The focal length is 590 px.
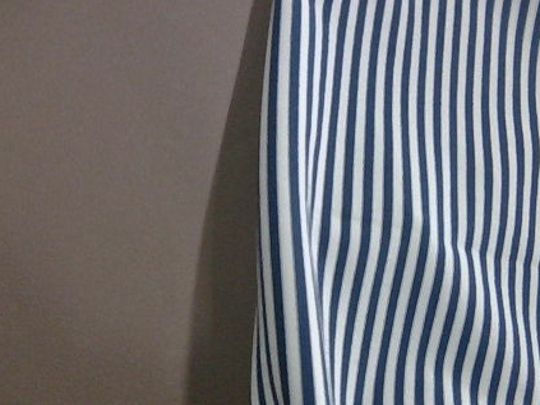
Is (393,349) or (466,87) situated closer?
(393,349)

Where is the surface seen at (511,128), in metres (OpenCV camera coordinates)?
(0.085, -0.026, 0.210)

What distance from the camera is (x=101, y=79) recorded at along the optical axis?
176mm

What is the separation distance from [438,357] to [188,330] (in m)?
0.08

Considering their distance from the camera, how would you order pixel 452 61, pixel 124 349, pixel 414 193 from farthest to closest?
pixel 452 61, pixel 414 193, pixel 124 349

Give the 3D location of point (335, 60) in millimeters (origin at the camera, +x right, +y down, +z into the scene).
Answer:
(21, -45, 194)

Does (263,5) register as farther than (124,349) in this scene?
Yes

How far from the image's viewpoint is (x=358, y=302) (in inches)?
7.08

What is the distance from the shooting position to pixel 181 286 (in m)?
0.17

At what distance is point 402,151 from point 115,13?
0.320ft

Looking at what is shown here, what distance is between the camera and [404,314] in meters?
0.18

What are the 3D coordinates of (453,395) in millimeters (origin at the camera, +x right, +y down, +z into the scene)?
(57, 60, 178)

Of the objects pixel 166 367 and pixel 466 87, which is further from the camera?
pixel 466 87

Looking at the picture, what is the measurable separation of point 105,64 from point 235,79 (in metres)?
0.04

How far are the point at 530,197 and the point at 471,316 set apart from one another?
0.173 feet

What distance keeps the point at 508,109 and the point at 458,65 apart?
0.078 feet

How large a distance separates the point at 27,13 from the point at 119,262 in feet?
0.25

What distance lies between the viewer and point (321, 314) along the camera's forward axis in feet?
0.53

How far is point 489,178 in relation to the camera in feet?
0.67

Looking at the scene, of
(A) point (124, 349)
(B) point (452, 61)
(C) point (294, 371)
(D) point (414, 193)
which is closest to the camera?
(C) point (294, 371)

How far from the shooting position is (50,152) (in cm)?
16.8

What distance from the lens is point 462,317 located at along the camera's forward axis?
0.18 meters

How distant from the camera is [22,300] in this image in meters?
0.16
